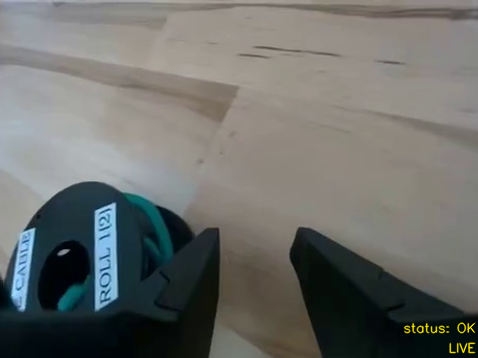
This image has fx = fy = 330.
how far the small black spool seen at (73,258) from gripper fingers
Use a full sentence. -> The straight-line distance between the gripper tips and the small black spool seen at (73,258) is 63 millimeters.
